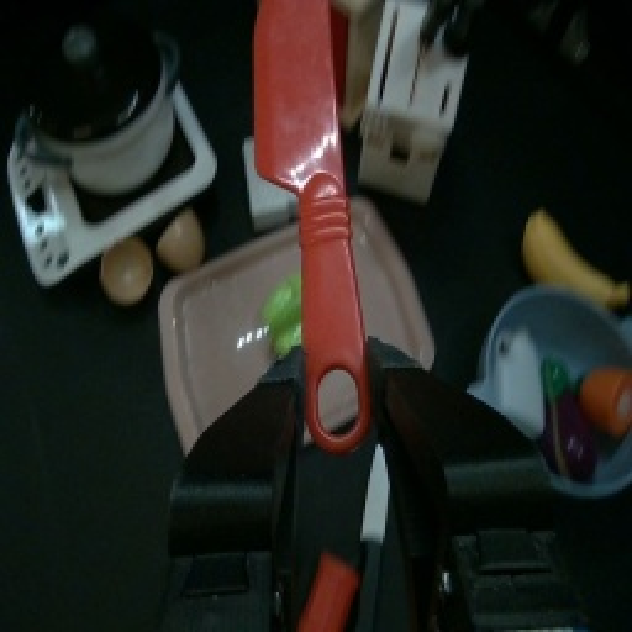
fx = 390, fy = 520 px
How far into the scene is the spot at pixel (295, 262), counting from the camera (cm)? 39.7
